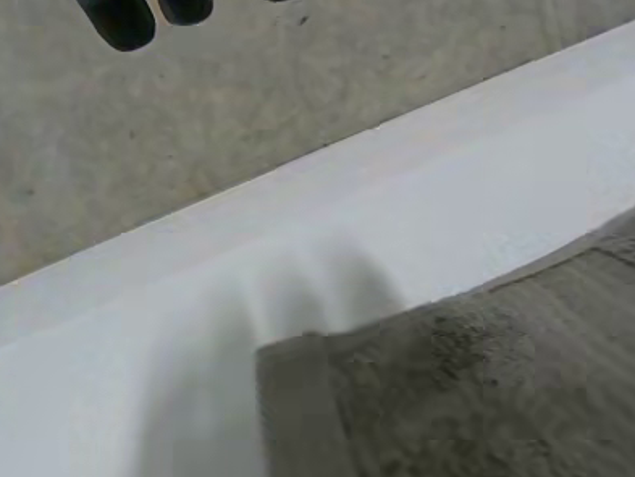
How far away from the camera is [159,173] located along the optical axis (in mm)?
503

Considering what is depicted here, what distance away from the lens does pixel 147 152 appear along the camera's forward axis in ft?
1.63

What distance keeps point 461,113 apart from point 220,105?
0.608 ft

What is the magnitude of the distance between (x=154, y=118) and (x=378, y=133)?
172 mm

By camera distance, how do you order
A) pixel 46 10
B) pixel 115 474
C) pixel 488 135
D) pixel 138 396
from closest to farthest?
pixel 115 474, pixel 138 396, pixel 488 135, pixel 46 10

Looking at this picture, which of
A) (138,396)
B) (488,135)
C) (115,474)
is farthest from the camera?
(488,135)

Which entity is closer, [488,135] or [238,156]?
[488,135]

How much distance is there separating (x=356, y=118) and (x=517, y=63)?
0.506 ft

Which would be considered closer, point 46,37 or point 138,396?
point 138,396

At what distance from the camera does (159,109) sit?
490 millimetres

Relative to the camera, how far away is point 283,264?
30.0cm

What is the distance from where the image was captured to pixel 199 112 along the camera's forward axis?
0.50 metres

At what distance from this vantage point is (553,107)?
37.3 centimetres

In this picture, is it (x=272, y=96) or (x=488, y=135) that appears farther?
(x=272, y=96)

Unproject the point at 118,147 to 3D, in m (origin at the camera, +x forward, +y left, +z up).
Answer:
(0.492, 0.149, 0.069)

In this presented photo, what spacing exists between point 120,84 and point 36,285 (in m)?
0.15

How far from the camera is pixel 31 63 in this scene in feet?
1.53

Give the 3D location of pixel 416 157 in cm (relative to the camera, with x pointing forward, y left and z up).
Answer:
(38.6, -6.1, 5.0)

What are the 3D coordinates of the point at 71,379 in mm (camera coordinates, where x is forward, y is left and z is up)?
(272, 100, -57)

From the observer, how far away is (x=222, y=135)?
504 mm

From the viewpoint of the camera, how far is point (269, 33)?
490 millimetres

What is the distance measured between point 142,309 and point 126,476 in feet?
0.45

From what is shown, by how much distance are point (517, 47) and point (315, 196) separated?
0.877ft
